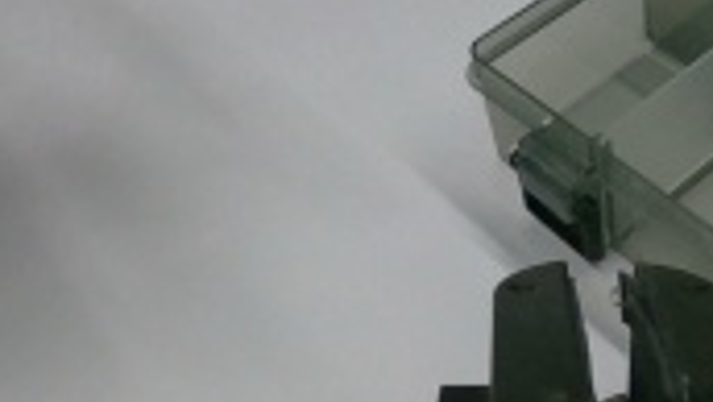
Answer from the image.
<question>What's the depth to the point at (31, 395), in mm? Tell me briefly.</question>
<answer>Maybe 253 mm.</answer>
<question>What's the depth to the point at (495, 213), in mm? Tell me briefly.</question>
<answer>Maybe 250 mm.</answer>
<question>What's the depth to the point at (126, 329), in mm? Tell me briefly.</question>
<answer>Maybe 259 mm.</answer>
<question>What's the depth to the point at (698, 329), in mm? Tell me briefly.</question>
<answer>Maybe 83 mm.</answer>
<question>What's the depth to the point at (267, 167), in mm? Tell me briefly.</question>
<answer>Maybe 284 mm.</answer>
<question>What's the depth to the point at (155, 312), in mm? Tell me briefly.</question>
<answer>Maybe 259 mm.</answer>
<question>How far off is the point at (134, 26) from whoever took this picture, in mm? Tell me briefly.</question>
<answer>Its depth is about 349 mm.</answer>
